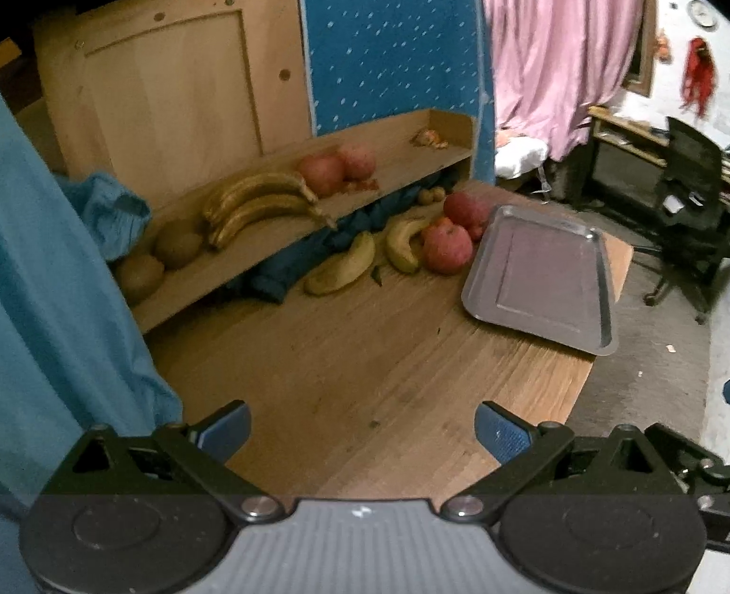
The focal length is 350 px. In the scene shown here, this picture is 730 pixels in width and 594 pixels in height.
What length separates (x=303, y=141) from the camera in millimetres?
489

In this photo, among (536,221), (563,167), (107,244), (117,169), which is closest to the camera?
(107,244)

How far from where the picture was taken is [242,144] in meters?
0.43

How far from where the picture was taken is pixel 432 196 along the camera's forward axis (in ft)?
1.94

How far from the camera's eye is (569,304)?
0.40 metres

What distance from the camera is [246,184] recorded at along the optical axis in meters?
0.41

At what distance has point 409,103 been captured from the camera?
620 millimetres

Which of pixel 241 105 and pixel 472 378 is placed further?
pixel 241 105

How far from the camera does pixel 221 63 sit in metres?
0.35

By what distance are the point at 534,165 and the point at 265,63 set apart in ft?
6.30

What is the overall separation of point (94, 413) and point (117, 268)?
0.18 m

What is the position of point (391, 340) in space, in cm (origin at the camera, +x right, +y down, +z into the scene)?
(2.8, 4.6, 37.1)

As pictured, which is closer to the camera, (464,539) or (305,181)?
(464,539)

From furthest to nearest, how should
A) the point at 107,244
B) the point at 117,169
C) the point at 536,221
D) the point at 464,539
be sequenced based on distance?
the point at 536,221
the point at 117,169
the point at 107,244
the point at 464,539

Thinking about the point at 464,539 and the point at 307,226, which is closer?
the point at 464,539

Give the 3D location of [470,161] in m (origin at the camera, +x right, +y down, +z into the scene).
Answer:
(0.212, -0.275, 0.651)

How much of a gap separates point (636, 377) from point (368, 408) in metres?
1.36

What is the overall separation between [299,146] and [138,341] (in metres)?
0.35

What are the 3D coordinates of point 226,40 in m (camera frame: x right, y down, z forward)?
(-0.173, -0.328, 0.332)

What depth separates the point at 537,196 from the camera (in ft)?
6.71

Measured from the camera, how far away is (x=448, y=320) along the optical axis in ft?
1.28

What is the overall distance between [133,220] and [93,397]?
195 mm

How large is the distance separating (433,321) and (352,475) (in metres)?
0.20
